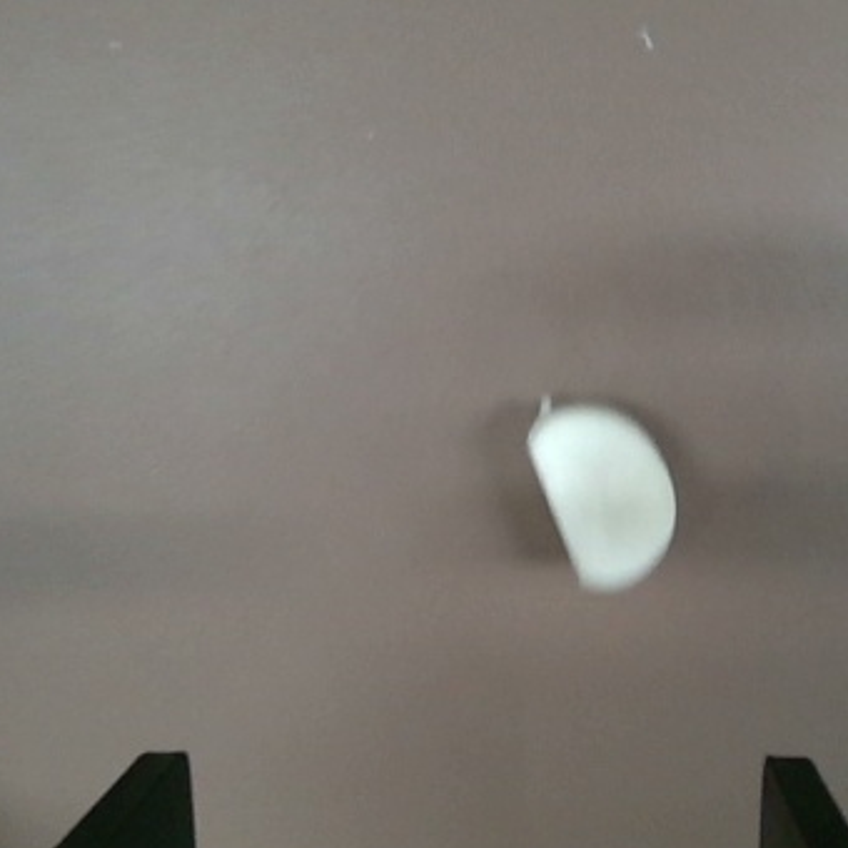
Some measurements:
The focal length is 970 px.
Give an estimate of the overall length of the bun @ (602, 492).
approximately 6.8 cm
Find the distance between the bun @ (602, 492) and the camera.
approximately 34.0 cm
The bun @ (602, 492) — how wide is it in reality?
approximately 4.5 cm
